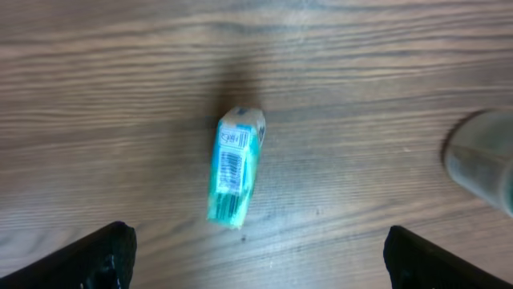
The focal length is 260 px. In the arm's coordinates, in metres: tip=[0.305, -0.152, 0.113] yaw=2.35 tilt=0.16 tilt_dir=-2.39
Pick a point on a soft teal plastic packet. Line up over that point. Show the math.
Soft teal plastic packet: at (241, 127)
Where the gripper would land: (255, 166)
Gap right in the image ≈ -0.009 m
Gap up in the image ≈ 0.025 m
Image right, in the arm's axes = (cos(yaw), sin(yaw)) = (cos(2.35), sin(2.35)) = (-0.703, 0.711)
Image up, in the arm's axes = (-sin(yaw), cos(yaw)) = (-0.711, -0.703)
Move = gap right × image right + gap up × image up = -0.009 × (-0.703, 0.711) + 0.025 × (-0.711, -0.703) = (-0.011, -0.024) m
Target = tip + move = (0.305, -0.152) + (-0.011, -0.024) = (0.294, -0.176) m
Distance to move = √((-0.011)² + (-0.024)²) = 0.026 m
Lined up already (within 0.02 m)? 0.026 ≥ 0.02, so no
